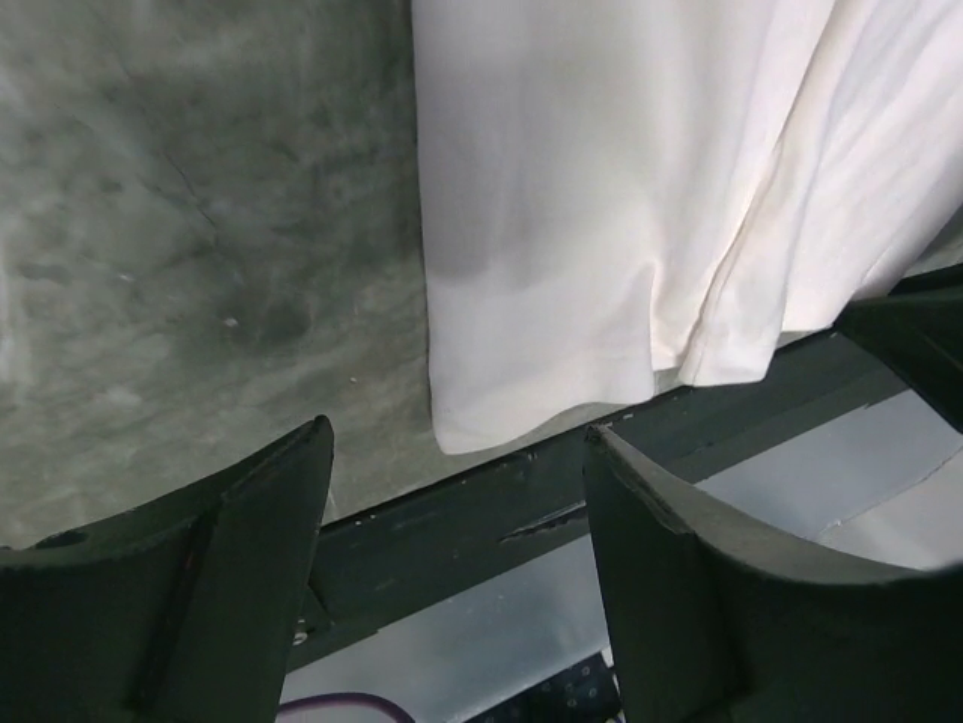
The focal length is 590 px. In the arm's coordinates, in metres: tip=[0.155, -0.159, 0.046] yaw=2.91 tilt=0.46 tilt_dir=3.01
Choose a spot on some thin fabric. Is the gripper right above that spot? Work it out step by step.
Thin fabric: at (667, 184)
Going straight down, the gripper lands at: (399, 329)
Error right in the image ≈ 0.088 m
Error up in the image ≈ 0.027 m
Image right, in the arm's axes = (cos(yaw), sin(yaw)) = (cos(2.91), sin(2.91)) = (-0.973, 0.230)
Image up, in the arm's axes = (-sin(yaw), cos(yaw)) = (-0.230, -0.973)
Move = error right × image right + error up × image up = 0.088 × (-0.973, 0.230) + 0.027 × (-0.230, -0.973) = (-0.092, -0.006) m
New position = tip + move = (0.155, -0.159) + (-0.092, -0.006) = (0.063, -0.165) m
Distance to move = √((-0.092)² + (-0.006)²) = 0.092 m
Lined up (within 0.02 m)? 0.092 ≥ 0.02, so no
